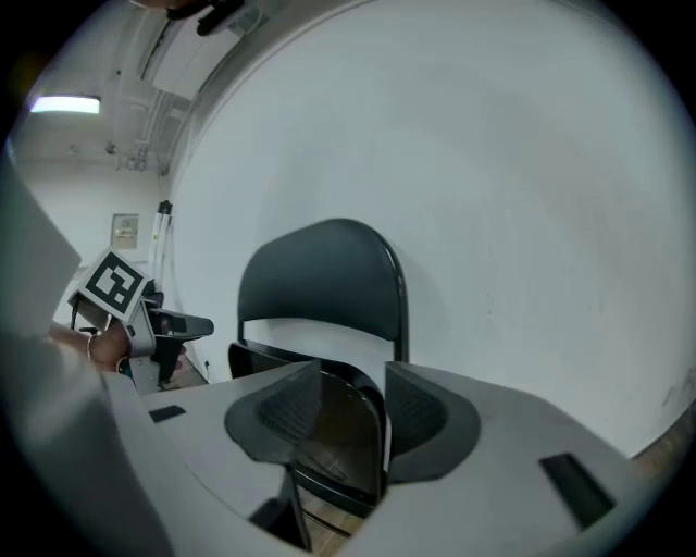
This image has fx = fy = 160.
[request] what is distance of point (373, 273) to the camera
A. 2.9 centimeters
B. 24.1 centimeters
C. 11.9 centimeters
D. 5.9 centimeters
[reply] B. 24.1 centimeters
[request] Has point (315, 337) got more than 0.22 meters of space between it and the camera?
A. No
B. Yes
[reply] B. Yes
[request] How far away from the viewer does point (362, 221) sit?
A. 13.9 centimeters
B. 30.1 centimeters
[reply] B. 30.1 centimeters
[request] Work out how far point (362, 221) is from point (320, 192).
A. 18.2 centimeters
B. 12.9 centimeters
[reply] B. 12.9 centimeters
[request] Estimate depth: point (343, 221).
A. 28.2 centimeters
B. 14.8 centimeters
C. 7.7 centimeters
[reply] A. 28.2 centimeters
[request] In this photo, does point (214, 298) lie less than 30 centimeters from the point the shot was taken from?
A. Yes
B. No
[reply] B. No
